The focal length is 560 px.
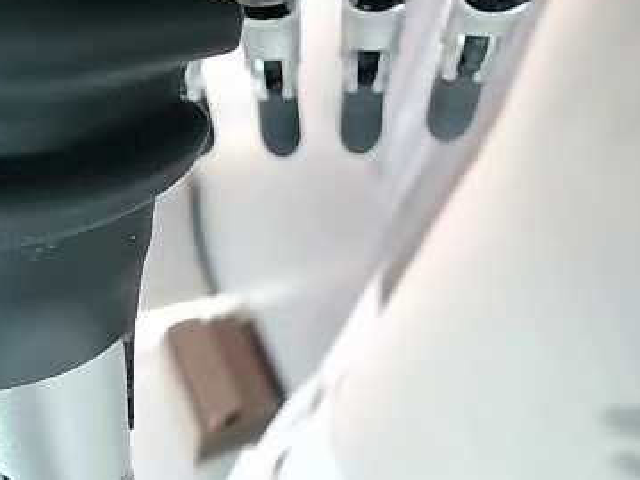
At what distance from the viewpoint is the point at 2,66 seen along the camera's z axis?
5.1cm

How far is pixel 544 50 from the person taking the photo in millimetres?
446

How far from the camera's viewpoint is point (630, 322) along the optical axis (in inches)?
13.93

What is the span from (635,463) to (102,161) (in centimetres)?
39.4

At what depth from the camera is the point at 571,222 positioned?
1.270 ft

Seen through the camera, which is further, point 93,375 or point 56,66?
point 93,375

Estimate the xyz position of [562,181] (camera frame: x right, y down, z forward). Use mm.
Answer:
(164, -38, 397)

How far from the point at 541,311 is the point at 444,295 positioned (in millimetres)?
95

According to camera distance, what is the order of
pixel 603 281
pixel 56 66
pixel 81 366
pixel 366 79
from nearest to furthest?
pixel 56 66 < pixel 81 366 < pixel 366 79 < pixel 603 281

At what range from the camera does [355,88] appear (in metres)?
0.163

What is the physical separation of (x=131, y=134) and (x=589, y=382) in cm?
38.2

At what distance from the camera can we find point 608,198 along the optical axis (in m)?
0.373

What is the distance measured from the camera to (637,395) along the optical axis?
0.350m

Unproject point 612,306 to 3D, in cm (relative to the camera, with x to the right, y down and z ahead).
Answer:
(18.3, 4.2, 36.2)

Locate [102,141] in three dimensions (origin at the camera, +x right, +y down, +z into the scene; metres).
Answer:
(-0.024, -0.011, 0.061)

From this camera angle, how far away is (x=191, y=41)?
65 mm

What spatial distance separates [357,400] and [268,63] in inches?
21.53

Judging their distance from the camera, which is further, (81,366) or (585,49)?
(585,49)

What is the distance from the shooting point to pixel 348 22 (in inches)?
5.67

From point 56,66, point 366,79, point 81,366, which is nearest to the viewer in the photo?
point 56,66

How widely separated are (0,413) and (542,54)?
0.458 m

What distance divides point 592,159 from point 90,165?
0.387 m

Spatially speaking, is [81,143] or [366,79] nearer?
[81,143]
